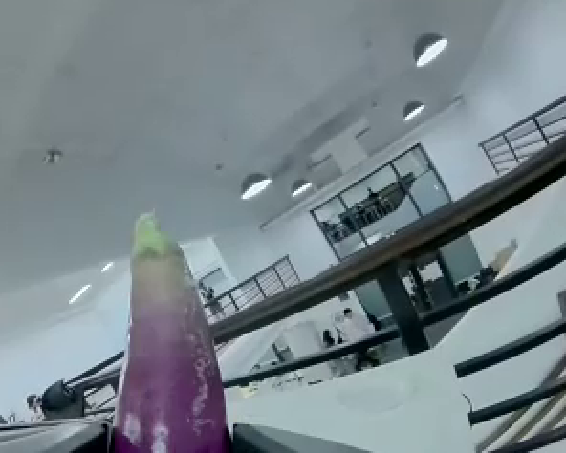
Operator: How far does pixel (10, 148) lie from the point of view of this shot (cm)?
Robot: 228.8 cm.
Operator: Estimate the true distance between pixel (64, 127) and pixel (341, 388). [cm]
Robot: 365.0 cm.
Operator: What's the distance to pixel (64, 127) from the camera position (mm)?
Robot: 2691 mm.
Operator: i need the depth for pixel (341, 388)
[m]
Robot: 0.700 m.
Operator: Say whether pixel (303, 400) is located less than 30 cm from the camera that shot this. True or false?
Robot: False.
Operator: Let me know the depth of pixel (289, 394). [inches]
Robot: 31.1 in.
